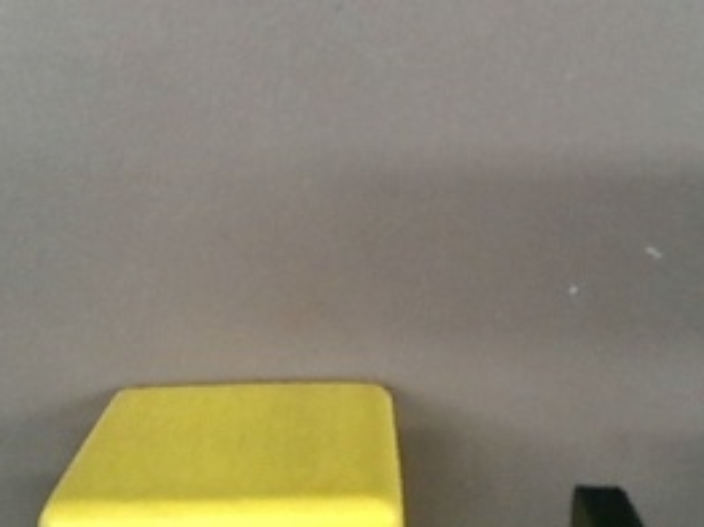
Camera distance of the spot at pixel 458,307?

18.7 centimeters

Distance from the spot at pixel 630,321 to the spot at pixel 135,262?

8.8 centimeters

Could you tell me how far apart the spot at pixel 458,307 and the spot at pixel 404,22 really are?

5.1 centimeters

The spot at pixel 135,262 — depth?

18.6 centimeters

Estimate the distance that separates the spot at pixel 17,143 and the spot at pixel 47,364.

4.0 centimeters

